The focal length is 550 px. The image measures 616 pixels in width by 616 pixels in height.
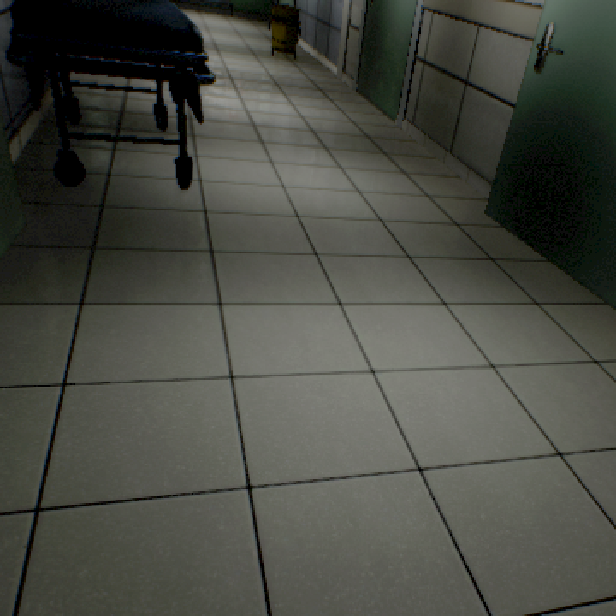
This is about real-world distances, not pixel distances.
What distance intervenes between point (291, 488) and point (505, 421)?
804 mm

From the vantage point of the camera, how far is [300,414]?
5.68 ft

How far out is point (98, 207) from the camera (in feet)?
9.95

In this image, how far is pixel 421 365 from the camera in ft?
6.71

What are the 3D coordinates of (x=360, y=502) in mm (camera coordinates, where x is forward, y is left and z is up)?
(1425, -145, -534)

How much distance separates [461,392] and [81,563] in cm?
130

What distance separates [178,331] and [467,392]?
1.08 meters

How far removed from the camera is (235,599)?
3.78 ft

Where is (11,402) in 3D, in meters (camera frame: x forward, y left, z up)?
(1.68, 0.85, -0.29)

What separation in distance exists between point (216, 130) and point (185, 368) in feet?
10.4

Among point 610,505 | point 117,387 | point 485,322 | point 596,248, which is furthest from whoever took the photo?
point 596,248

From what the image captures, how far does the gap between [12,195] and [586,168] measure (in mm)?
2632

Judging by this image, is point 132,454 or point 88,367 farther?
point 88,367

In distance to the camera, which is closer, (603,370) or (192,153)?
(603,370)

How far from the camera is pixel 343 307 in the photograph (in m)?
2.38

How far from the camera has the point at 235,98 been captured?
580 cm

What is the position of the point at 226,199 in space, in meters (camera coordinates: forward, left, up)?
(3.36, 0.44, 0.59)

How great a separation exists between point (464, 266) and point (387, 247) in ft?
1.40

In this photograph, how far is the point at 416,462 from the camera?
1576 millimetres

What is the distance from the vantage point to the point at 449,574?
4.05 ft

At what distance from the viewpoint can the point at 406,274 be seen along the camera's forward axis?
274 centimetres

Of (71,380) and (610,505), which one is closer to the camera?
(610,505)

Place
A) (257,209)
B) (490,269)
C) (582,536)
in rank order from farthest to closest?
1. (257,209)
2. (490,269)
3. (582,536)
